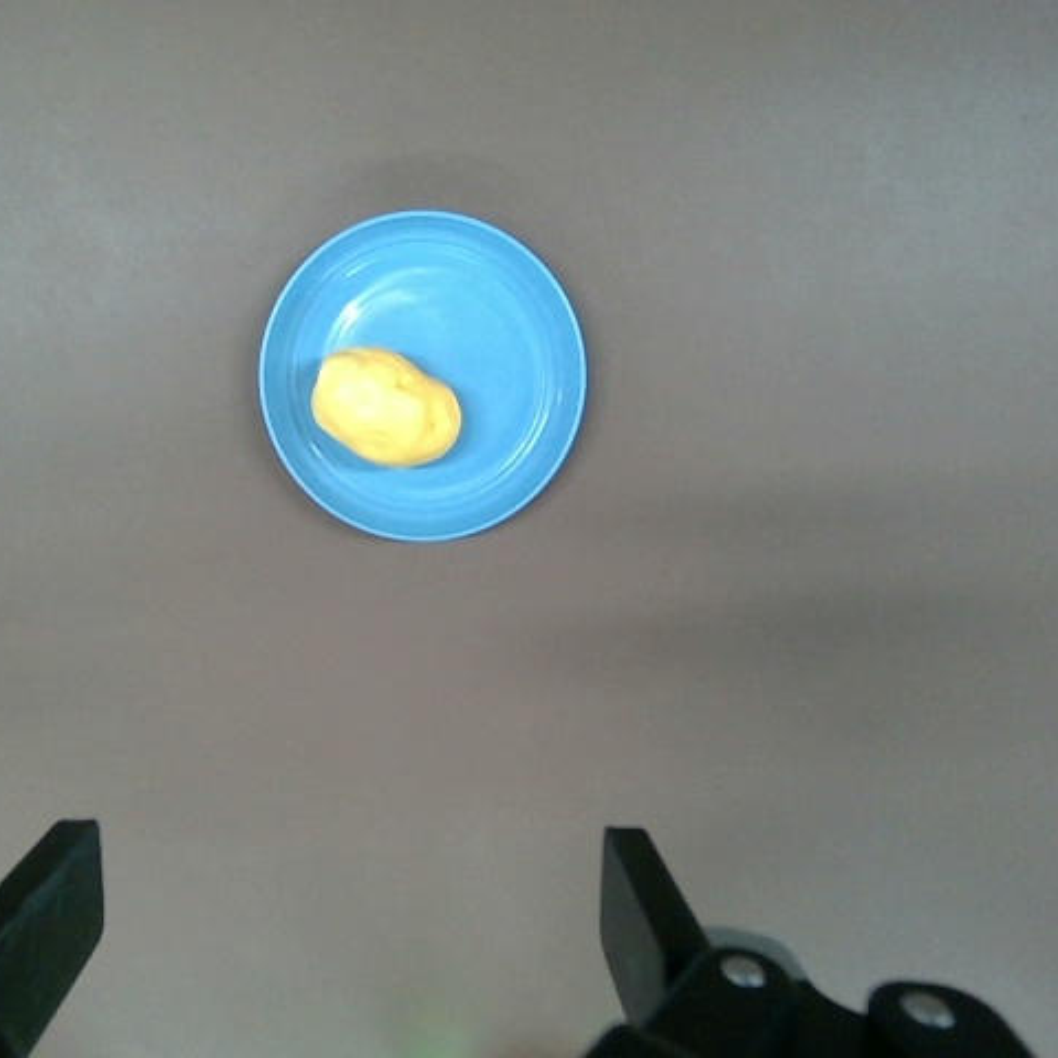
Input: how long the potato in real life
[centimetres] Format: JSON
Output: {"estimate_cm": 8.9}
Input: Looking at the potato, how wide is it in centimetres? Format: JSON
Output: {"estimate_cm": 6.2}
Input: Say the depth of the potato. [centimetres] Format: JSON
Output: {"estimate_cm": 49.3}
